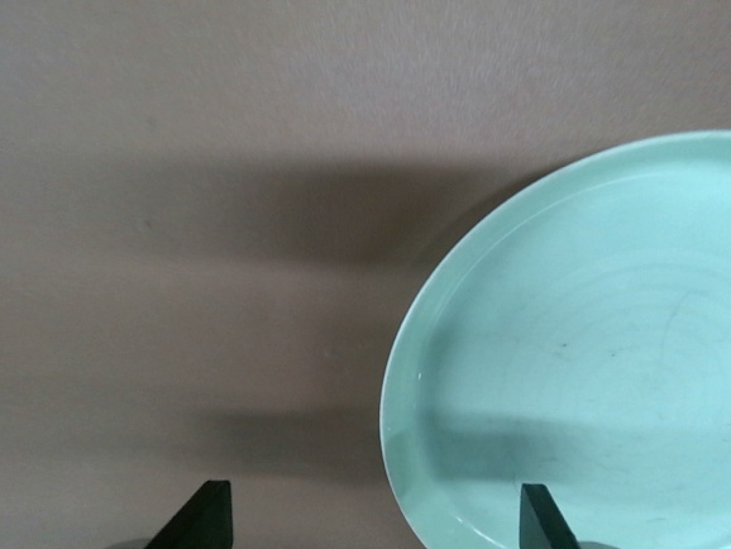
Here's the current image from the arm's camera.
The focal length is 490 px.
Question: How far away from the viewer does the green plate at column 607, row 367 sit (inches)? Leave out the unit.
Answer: 6.6

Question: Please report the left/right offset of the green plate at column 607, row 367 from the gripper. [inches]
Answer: 3.1 to the right

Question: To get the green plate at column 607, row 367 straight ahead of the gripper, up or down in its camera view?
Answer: up

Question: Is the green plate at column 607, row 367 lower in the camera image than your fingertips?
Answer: no

